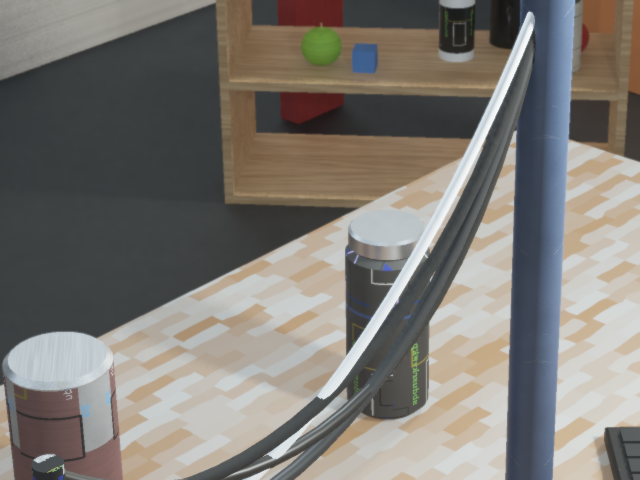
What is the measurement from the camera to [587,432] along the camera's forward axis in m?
1.346

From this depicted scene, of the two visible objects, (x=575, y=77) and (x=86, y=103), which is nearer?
(x=575, y=77)

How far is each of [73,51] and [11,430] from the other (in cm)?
265.8

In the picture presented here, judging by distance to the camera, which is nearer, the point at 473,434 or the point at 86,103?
the point at 473,434

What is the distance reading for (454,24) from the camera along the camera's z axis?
3121mm

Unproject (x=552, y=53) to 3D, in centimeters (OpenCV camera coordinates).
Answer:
(11.9, -9.5, 94.5)

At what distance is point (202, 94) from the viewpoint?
3636mm

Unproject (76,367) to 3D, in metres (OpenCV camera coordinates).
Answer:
(-0.161, 0.084, 1.226)

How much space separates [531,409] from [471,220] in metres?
0.144

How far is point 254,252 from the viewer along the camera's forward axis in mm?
3026

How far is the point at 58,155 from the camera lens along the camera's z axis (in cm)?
338.7

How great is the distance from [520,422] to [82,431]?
1.072 feet

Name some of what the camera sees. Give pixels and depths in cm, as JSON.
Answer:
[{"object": "jar", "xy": [365, 292], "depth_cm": 131.7}]

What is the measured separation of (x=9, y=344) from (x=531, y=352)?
1.844 m

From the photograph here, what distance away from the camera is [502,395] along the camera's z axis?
139.4cm

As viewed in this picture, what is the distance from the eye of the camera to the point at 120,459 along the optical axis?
1275mm

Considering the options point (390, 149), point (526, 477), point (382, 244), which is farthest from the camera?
point (390, 149)

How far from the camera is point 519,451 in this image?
1.056 m
